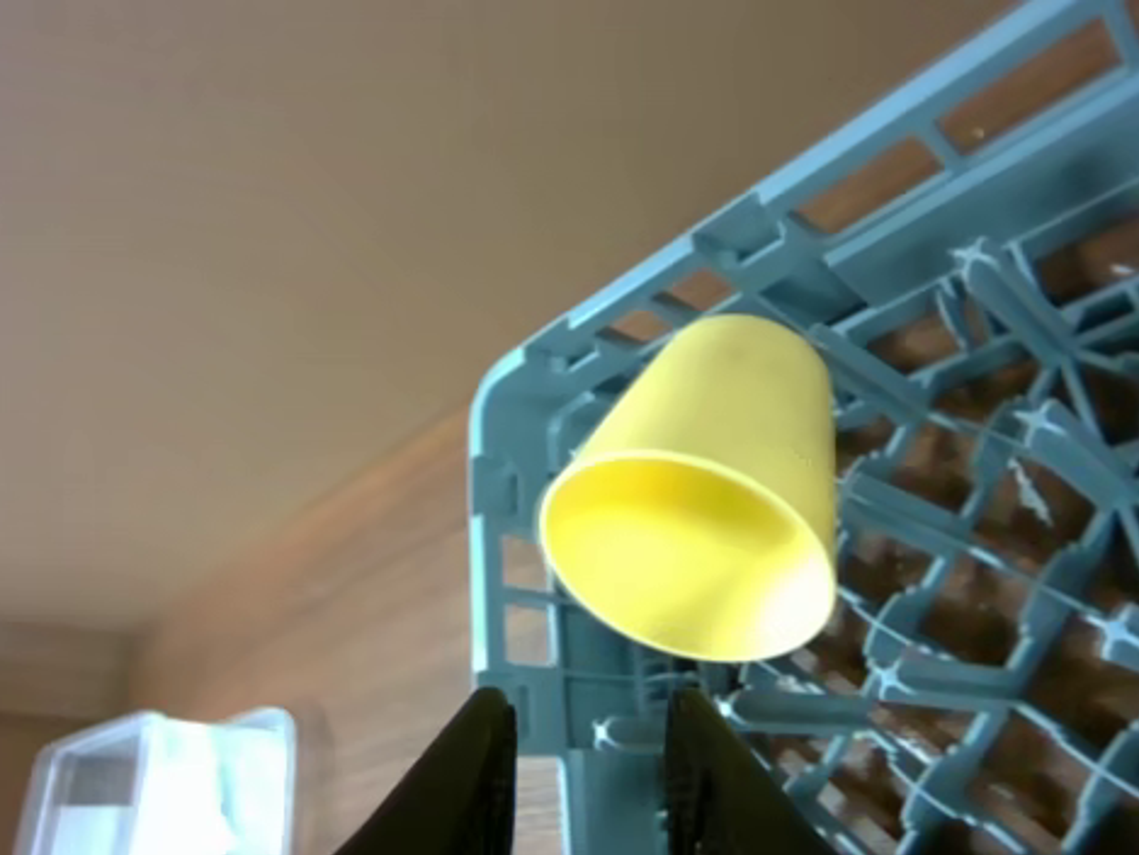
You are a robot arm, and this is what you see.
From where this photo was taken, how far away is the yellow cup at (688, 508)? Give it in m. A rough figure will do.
0.22m
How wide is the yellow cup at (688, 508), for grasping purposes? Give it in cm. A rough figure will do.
7cm
